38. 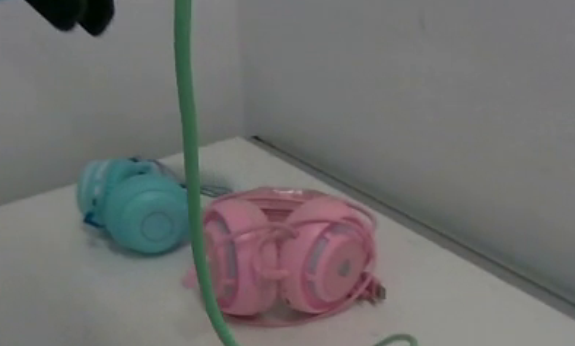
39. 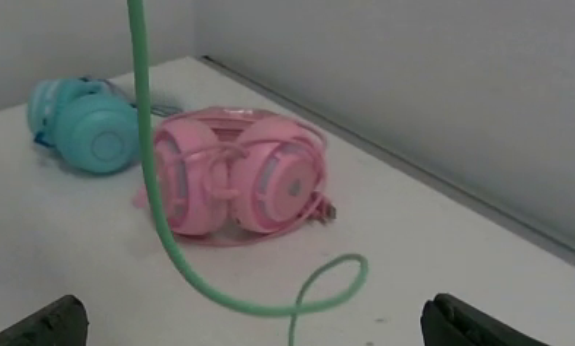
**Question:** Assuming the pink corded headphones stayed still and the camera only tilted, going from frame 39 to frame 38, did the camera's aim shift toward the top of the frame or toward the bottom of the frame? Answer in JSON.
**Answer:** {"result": "toward the top of the frame"}

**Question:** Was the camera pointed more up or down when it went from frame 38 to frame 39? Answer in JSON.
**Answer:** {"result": "down"}

